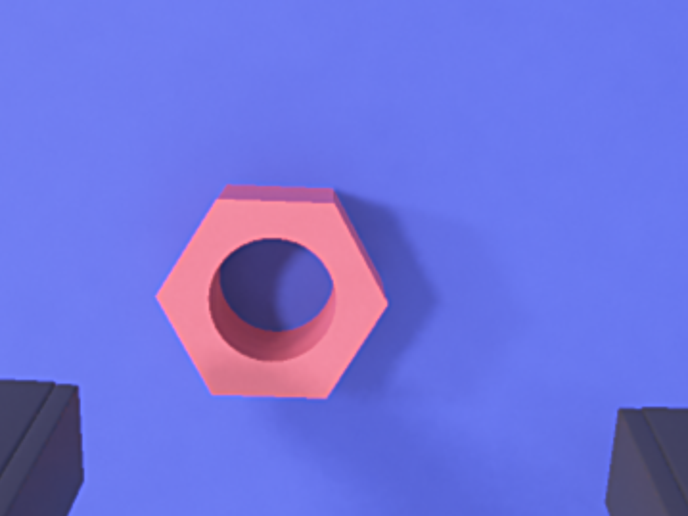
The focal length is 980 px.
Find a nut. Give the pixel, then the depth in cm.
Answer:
(257, 350), 13.2 cm

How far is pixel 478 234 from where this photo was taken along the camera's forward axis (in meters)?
0.140

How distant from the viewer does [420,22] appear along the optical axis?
0.133 m

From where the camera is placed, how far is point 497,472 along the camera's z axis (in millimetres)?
147

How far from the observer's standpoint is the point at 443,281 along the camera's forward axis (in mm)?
141

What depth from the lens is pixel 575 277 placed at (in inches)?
5.56

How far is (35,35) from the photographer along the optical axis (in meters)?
0.132

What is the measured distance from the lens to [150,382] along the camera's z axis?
0.143 metres

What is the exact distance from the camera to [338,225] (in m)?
0.125
